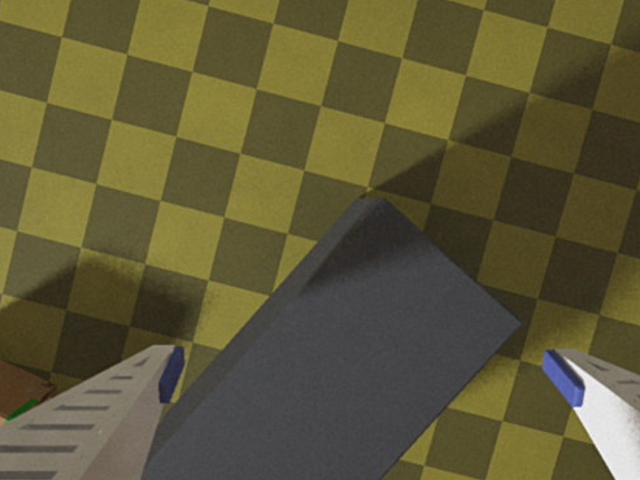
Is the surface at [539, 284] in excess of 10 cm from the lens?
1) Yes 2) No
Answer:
1
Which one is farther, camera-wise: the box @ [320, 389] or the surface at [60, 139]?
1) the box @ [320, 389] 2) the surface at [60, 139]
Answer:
2
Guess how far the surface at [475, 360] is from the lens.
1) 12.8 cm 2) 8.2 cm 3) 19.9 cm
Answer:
1
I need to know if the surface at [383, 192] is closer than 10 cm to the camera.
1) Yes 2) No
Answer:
2
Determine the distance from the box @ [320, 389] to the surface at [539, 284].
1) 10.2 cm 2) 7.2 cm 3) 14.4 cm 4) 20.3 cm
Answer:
1
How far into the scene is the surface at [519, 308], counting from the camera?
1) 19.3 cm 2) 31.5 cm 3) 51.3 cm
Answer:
1
